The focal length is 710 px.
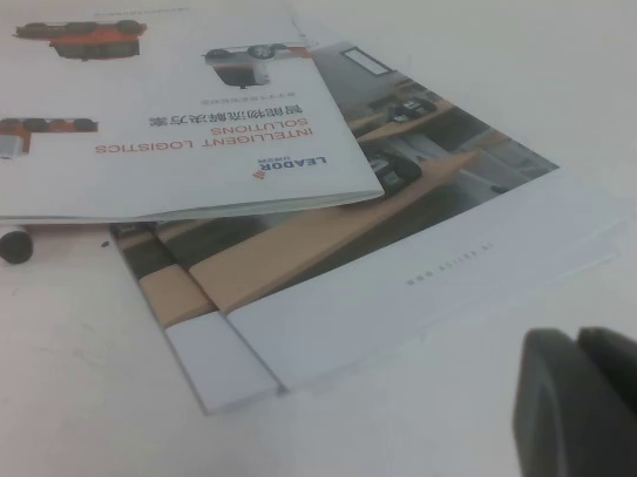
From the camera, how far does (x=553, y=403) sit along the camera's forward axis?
96mm

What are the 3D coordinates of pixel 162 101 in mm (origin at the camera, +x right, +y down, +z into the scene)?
(-93, -82, 423)

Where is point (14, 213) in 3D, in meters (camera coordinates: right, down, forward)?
(-0.144, -0.012, 0.333)

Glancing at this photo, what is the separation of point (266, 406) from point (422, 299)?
87mm

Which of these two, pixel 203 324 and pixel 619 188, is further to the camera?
pixel 619 188

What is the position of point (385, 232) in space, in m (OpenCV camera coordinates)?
(0.032, -0.003, 0.341)

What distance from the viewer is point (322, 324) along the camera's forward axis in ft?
0.96

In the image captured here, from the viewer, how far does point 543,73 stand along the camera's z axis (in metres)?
0.49

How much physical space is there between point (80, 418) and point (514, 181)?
249 millimetres

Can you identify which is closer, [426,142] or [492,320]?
[492,320]

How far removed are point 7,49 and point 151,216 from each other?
0.21 metres

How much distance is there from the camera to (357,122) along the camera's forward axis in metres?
0.42

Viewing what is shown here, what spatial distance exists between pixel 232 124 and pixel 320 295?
5.68 inches

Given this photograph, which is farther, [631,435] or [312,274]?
[312,274]

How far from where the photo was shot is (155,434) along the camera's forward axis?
0.25m

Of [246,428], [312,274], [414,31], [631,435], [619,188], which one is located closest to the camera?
[631,435]

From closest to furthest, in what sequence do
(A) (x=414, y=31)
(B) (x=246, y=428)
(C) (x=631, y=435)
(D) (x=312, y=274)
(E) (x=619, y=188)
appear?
(C) (x=631, y=435) → (B) (x=246, y=428) → (D) (x=312, y=274) → (E) (x=619, y=188) → (A) (x=414, y=31)

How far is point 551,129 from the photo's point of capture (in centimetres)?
43.3

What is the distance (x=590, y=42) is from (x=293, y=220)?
316 mm

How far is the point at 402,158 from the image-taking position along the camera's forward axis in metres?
0.39

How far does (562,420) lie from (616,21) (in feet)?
1.82

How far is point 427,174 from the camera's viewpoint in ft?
1.25

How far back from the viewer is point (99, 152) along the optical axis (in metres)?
0.38
